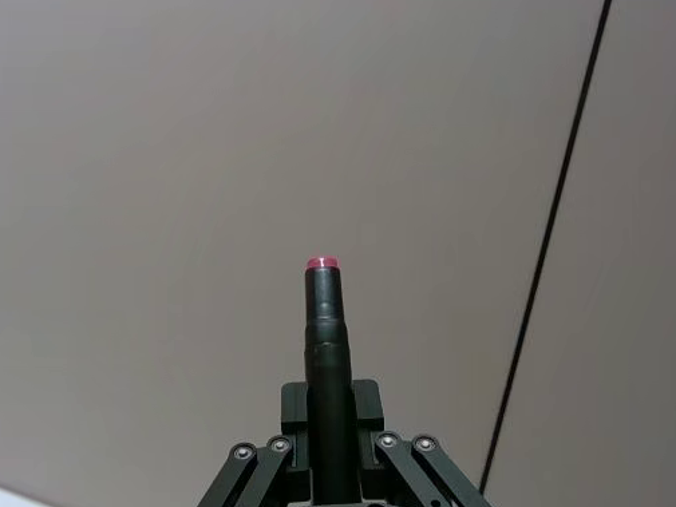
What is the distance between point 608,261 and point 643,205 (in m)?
0.04

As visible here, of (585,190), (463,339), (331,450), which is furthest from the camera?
(463,339)

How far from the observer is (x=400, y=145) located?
1.048ft

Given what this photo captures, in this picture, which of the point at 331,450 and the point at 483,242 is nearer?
the point at 331,450

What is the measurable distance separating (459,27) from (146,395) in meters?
0.33

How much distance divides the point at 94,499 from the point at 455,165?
1.213ft

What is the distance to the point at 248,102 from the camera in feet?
1.10

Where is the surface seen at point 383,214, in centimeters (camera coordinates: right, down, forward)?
(2.8, -2.4, 32.7)

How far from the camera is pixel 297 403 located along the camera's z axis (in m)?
0.15

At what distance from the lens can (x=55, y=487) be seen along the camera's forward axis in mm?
410

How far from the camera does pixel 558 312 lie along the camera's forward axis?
0.31 meters

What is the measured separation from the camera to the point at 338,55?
320 mm

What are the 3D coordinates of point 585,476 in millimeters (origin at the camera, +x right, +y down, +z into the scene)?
(149, 134, 323)

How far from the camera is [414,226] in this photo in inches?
12.79

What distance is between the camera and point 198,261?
1.175ft

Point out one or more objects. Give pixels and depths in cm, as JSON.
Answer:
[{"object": "black pen", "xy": [323, 345], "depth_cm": 15.2}]

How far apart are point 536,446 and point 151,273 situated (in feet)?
0.90

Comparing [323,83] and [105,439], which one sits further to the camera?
[105,439]
